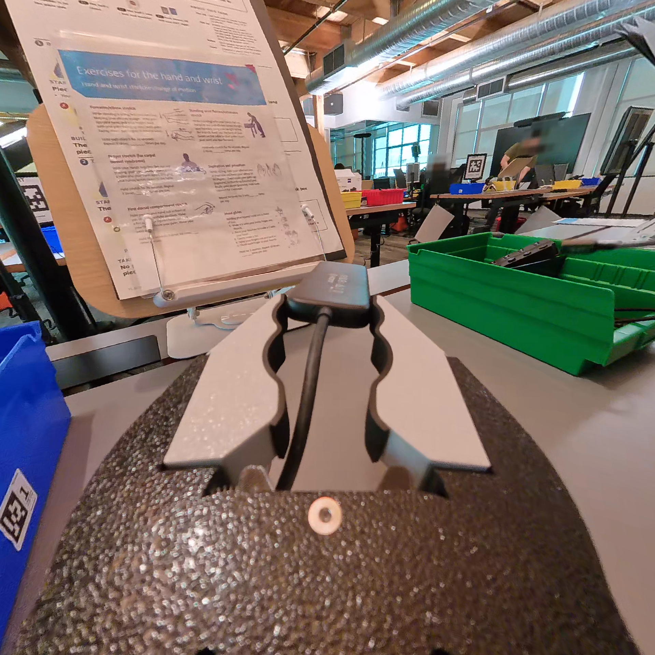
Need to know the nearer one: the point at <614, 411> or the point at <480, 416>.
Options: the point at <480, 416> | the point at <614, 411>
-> the point at <480, 416>
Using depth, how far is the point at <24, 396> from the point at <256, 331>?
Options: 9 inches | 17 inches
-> 9 inches
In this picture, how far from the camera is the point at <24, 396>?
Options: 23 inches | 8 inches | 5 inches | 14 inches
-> 8 inches
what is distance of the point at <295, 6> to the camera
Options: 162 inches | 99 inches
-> 162 inches
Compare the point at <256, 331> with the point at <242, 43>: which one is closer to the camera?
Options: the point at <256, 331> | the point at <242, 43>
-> the point at <256, 331>
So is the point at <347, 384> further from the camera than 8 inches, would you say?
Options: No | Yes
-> Yes
